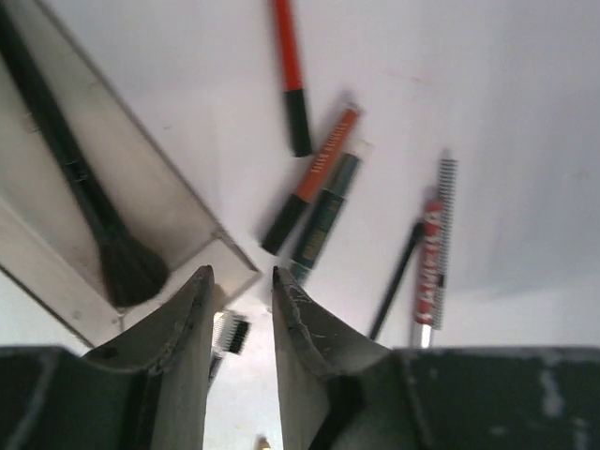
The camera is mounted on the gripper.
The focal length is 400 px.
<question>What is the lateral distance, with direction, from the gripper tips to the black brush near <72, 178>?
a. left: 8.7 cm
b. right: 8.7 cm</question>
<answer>a. left: 8.7 cm</answer>
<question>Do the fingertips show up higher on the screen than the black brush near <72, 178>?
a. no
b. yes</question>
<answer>a. no</answer>
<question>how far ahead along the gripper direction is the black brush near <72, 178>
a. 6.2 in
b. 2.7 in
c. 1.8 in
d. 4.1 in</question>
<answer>b. 2.7 in</answer>
